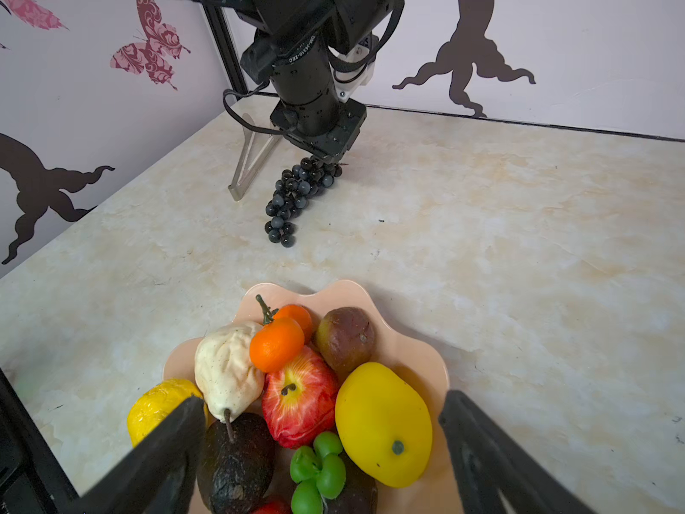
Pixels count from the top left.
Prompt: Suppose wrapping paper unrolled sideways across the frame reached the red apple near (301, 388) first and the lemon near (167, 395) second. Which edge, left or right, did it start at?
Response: right

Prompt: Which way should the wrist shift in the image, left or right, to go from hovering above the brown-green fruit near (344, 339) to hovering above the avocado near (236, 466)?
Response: left

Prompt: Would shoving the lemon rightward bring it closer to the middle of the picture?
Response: yes

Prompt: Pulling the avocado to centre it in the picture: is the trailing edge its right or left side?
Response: left

